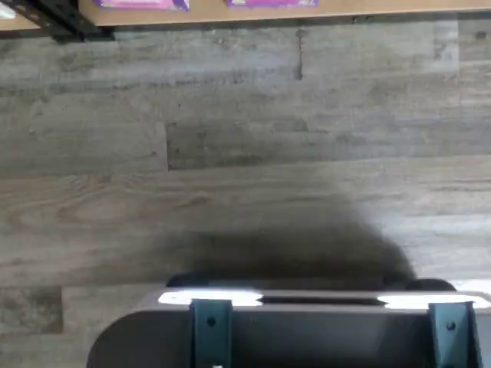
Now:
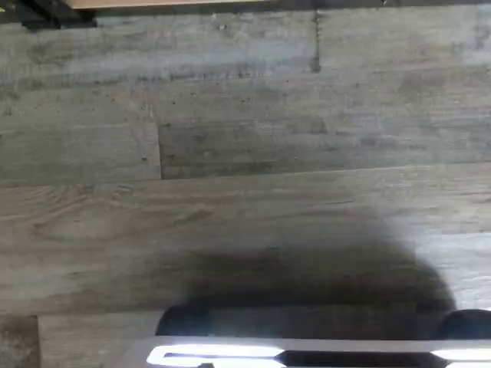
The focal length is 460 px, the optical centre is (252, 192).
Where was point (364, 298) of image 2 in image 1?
[339, 271]
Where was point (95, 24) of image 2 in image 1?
[113, 38]
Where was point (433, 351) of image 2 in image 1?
[379, 297]
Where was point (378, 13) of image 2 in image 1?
[351, 29]
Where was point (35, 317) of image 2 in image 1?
[60, 288]
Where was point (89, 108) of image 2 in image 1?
[107, 109]
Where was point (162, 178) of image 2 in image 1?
[168, 169]
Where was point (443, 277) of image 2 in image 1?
[405, 254]
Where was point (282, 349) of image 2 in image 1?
[261, 294]
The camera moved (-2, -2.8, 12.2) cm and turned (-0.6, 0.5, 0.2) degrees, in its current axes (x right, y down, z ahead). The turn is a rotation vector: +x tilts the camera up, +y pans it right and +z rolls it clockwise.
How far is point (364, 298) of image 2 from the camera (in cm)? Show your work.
Match in image 1: (339, 271)
Lens distortion: small
Without the rotation = (339, 271) rotated by (0.6, -0.5, -0.2) degrees = (335, 266)
Disparity in y = 266 - 298 = -32 px
Pixels from centre = 266 - 192 = 74 px
Depth = (focal length × move down - pixels from centre × move ahead) / disparity = (460 × (-2.8) - 74 × 12.2) / (-32) = (-1288 - 902.8) / (-32) = -2190.8 / (-32) = 68.5 cm
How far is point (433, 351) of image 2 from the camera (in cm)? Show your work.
Match in image 1: (379, 297)
Lens distortion: small
Without the rotation = (379, 297) rotated by (0.6, -0.5, -0.2) degrees = (375, 291)
Disparity in y = 291 - 351 = -60 px
Pixels from centre = 291 - 192 = 99 px
Depth = (focal length × move down - pixels from centre × move ahead) / disparity = (460 × (-2.8) - 99 × 12.2) / (-60) = (-1288 - 1207.8) / (-60) = -2495.8 / (-60) = 41.6 cm
